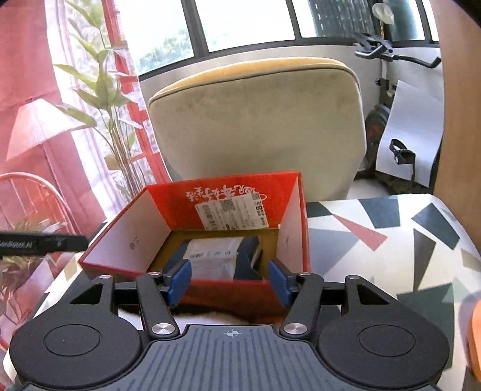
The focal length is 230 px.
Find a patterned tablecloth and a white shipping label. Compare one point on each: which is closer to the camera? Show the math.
Patterned tablecloth: at (376, 241), depth ≈ 35.1 cm
White shipping label: at (231, 215), depth ≈ 42.9 cm
Comparison: 35.1 < 42.9
Closer: patterned tablecloth
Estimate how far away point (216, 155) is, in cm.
44.5
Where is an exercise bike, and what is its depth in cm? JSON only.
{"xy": [391, 54], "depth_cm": 77.0}
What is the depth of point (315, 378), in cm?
3.8
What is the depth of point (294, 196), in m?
0.342
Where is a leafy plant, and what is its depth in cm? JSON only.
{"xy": [99, 78], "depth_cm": 57.2}
